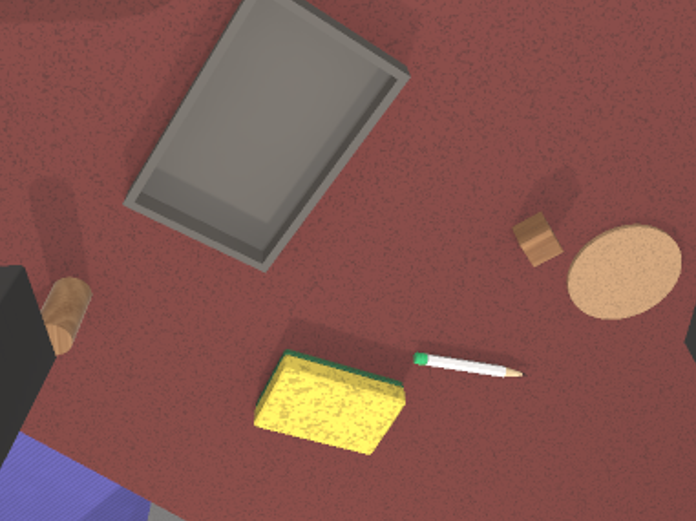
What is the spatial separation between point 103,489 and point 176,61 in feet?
6.02

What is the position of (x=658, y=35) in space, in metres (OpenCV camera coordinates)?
(0.207, -0.150, 0.450)

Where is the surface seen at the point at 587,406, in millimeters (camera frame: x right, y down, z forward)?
(223, 134, 660)

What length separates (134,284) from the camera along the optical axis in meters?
0.55

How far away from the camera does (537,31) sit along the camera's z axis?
44.5 centimetres

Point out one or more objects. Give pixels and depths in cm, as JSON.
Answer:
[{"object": "block", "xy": [537, 240], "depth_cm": 51.3}, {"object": "tray", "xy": [265, 127], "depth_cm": 47.3}, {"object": "cylinder", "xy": [64, 311], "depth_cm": 51.3}]

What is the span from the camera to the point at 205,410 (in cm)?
63.4

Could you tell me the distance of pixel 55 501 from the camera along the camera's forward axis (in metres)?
2.05

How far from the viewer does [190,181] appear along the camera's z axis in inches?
19.50

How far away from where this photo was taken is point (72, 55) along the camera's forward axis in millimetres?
441

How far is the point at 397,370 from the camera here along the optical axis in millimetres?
618

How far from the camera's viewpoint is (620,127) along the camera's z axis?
1.605ft
